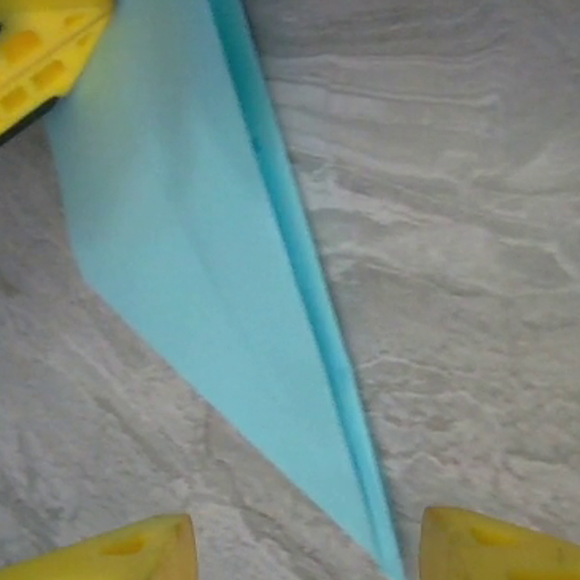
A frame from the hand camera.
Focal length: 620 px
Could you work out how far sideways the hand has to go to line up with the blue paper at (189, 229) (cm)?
left: 3.0 cm
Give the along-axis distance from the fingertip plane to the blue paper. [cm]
8.7 cm
